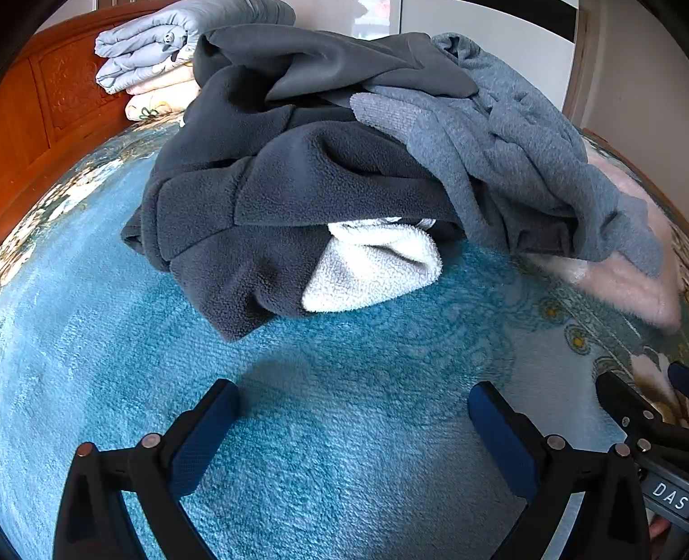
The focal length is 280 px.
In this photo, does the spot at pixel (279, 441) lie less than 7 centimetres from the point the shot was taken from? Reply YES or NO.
NO
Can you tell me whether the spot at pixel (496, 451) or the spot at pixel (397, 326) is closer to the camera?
spot at pixel (496, 451)
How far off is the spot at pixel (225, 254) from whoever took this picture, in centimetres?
11.7
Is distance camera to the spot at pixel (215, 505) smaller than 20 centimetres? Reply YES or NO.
YES
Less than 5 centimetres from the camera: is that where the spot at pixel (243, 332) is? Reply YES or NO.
NO
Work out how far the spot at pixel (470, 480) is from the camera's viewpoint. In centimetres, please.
7.8
